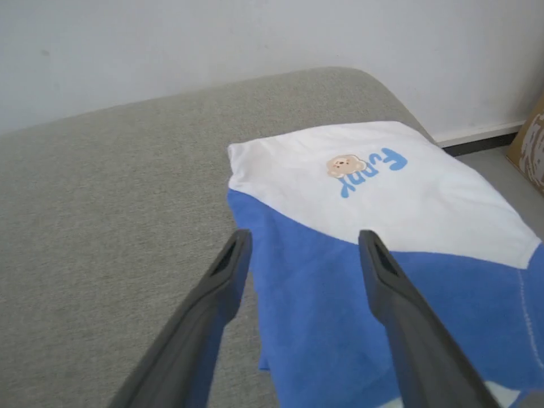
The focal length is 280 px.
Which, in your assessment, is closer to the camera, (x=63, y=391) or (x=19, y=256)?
(x=63, y=391)

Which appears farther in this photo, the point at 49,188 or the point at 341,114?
the point at 341,114

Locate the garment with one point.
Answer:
(398, 238)

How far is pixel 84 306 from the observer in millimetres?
173

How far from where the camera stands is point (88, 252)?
20.1 cm

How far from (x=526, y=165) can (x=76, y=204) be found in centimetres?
89.1

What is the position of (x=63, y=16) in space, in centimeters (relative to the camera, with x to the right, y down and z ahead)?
(-28.4, -25.7, 42.4)

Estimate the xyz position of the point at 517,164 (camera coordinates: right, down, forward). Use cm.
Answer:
(64.5, -10.9, 65.5)

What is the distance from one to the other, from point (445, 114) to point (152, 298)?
692mm

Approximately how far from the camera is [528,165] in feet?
2.02

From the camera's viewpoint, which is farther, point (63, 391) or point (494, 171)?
point (494, 171)

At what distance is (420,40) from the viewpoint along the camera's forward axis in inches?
19.21

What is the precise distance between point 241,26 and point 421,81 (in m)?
0.36

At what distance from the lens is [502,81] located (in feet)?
1.84

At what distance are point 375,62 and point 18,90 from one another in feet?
1.93

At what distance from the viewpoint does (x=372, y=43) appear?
48.5 cm

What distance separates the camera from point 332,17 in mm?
453

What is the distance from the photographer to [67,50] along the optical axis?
453 millimetres
